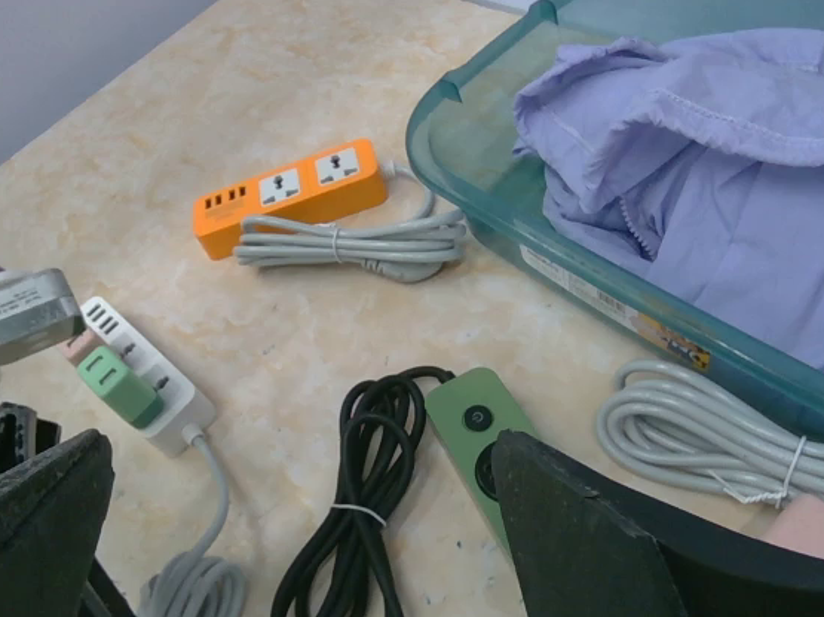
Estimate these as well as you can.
Q1. Which way, right or left, should the view swing so the shot moves off the green strip at <474, 417> and onto the white socket strip at <177, 402>?
A) left
B) right
A1. A)

Q2. If the camera were level and pointing due south, would the green plug be toward the west or east?
A) east
B) west
A2. A)

Q3. To crop the green plug out of this picture while leaving the green strip at <474, 417> in, which edge, right or left, should the crop come from?
A) right
B) left
A3. B)

Q4. If you faced the camera, which of your ears, right or left, would be nearer to the white socket strip at <177, 402>?
A) left
B) right
A4. B)

